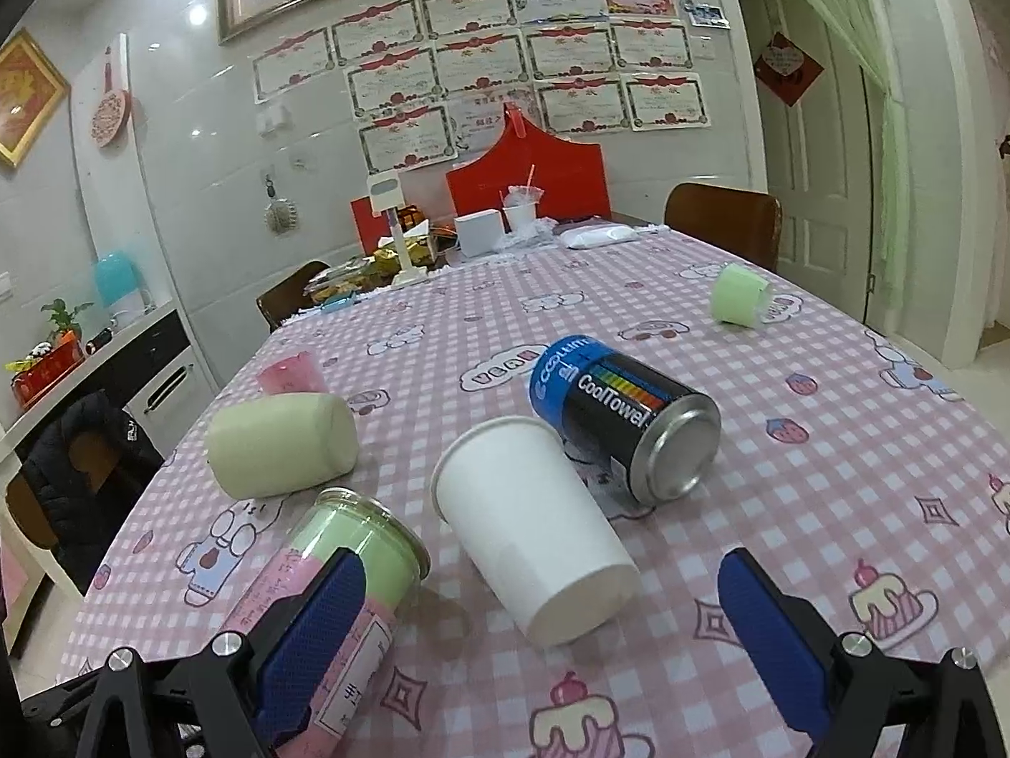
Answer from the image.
### Suppose the picture is mirrored left-to-right. Is the white paper cup at (508, 490) then to the right or left of the small pink cup at (297, 373)?
A: left B: right
A: left

### Loading items starting from the right side of the image, is the small light green cup at (739, 296) loaded before or after the small pink cup at (297, 373)?
A: before B: after
A: before

### A vertical partition drawn in the image halfway between the small light green cup at (739, 296) and the white paper cup at (508, 490) splits the picture in two. Which part holds the small light green cup at (739, 296): right or left?
A: left B: right
B: right

### Does the small light green cup at (739, 296) fail to be farther from the camera than the white paper cup at (508, 490)?
A: yes B: no
B: no

### In 'the small light green cup at (739, 296) is ___ the camera than the white paper cup at (508, 490)', which phrase, farther from or closer to, would make the sentence wrong?
A: farther from B: closer to
B: closer to

